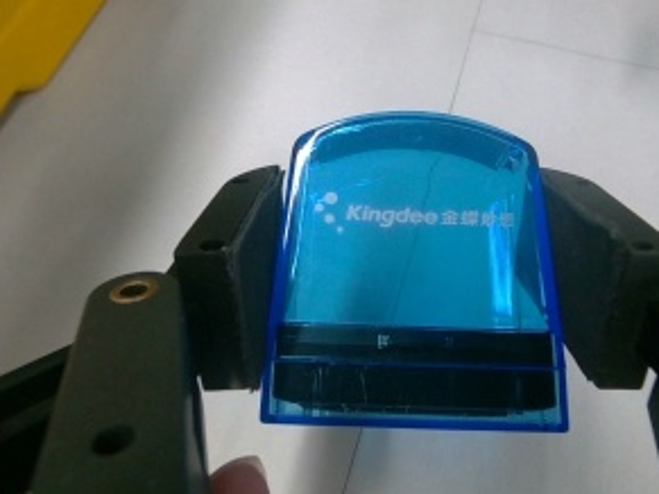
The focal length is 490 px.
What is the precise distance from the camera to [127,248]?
162 mm

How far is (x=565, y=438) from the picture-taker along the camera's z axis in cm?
12.7

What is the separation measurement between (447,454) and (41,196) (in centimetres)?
15.3

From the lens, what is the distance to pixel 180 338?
0.217 ft

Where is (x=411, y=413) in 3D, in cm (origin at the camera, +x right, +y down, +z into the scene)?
(1.2, 2.5, 7.2)

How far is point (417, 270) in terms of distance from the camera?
0.082 m

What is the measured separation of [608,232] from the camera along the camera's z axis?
7.4 cm

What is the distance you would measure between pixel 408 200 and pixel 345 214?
12 millimetres

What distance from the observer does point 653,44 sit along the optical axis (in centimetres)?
17.7

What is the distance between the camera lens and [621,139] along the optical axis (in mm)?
163

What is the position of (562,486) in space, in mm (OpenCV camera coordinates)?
(61, 63, 123)

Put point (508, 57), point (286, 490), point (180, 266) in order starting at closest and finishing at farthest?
1. point (180, 266)
2. point (286, 490)
3. point (508, 57)

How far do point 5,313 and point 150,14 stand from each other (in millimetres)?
125

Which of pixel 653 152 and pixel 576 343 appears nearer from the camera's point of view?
pixel 576 343

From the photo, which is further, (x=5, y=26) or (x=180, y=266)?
(x=5, y=26)

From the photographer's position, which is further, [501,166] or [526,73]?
[526,73]

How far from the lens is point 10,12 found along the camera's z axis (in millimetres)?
174

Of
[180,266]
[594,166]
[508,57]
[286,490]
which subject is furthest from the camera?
[508,57]

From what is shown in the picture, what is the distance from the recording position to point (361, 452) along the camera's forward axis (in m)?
0.132

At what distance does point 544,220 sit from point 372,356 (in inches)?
1.57

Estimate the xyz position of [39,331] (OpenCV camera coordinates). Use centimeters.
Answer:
(-8.6, 2.5, 15.4)

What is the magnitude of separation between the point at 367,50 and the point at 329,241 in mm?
125

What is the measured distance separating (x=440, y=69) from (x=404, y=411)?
145mm
